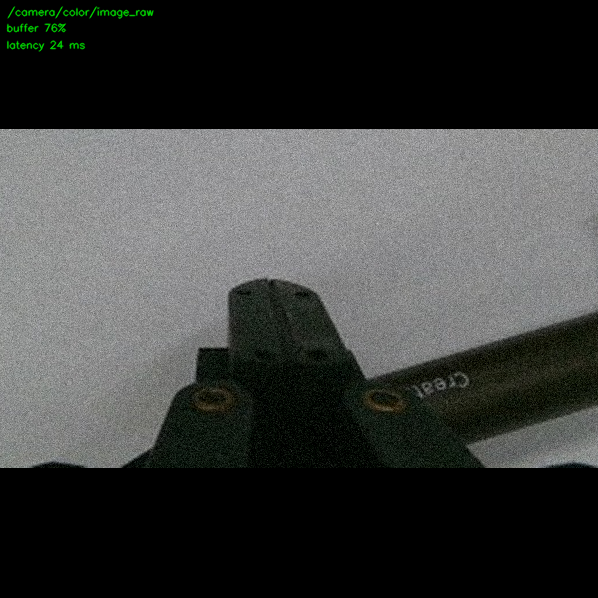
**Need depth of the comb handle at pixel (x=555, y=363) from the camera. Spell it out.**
Four inches

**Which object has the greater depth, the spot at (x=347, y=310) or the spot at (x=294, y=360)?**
The spot at (x=347, y=310)

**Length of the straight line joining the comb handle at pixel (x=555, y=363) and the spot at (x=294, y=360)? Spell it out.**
Two inches

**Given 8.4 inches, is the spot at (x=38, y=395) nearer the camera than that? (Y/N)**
Y

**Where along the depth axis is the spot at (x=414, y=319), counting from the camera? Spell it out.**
Five inches

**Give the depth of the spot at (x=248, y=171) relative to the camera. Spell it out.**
Six inches

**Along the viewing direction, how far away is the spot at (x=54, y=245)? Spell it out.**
Five inches

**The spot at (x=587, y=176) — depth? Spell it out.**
Six inches

